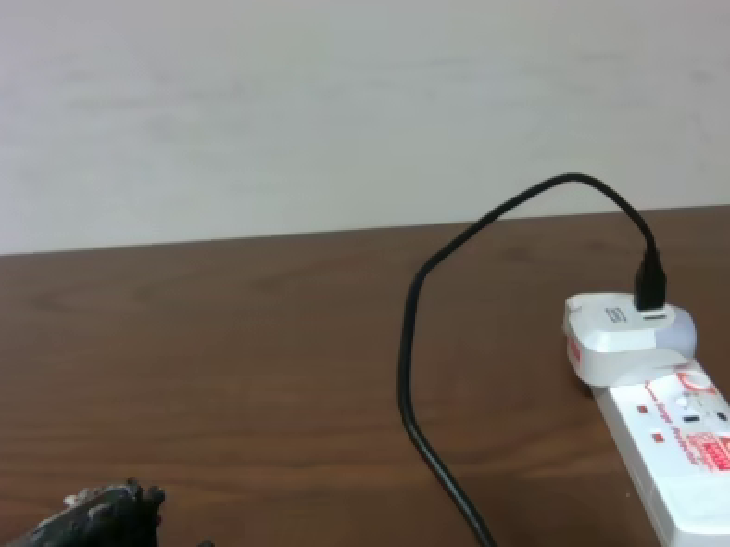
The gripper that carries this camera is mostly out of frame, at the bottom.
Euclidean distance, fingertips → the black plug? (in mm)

281

